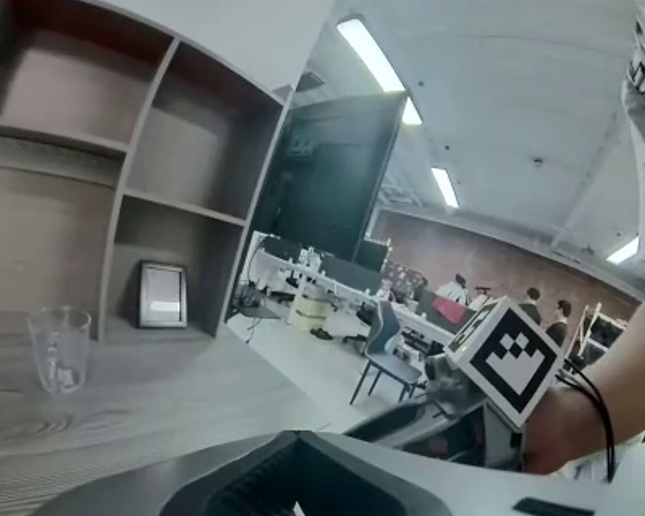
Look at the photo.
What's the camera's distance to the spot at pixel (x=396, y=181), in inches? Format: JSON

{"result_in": 178.6}

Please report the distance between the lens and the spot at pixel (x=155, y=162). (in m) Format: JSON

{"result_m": 0.448}

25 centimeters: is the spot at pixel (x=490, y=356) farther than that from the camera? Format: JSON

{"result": false}

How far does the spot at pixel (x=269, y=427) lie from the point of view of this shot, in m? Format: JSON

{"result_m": 0.293}

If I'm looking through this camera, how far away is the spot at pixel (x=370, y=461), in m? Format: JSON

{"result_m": 0.066}

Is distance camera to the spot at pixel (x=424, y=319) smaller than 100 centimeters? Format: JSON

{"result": false}

